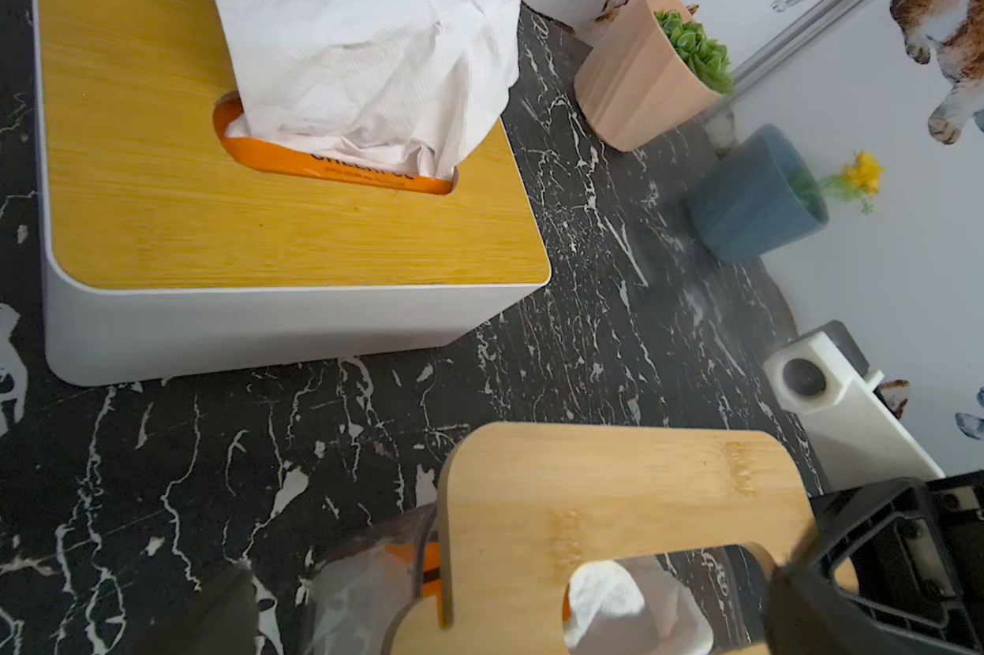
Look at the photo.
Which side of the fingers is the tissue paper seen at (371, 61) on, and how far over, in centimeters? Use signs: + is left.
5.8
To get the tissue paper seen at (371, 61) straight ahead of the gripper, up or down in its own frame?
up
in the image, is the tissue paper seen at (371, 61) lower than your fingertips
No.
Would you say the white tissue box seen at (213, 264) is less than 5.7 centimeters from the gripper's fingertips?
No.
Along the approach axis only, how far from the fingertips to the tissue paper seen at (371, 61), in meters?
0.160
